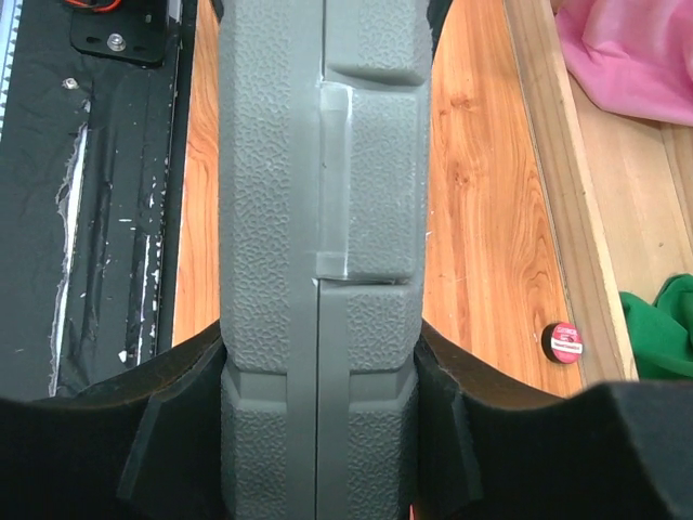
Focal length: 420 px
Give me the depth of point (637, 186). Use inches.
20.7 inches.

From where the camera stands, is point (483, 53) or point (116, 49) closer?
Point (116, 49).

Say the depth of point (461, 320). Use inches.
16.2 inches.

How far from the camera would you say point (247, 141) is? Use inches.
3.5 inches.

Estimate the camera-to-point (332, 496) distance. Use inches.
3.6 inches.

